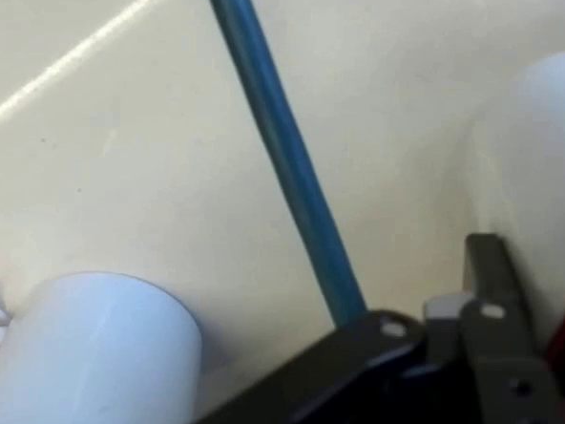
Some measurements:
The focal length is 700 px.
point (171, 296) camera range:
28.8 centimetres
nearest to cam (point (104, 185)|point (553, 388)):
point (553, 388)
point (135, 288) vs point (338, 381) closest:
point (338, 381)
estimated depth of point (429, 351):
12.0 centimetres
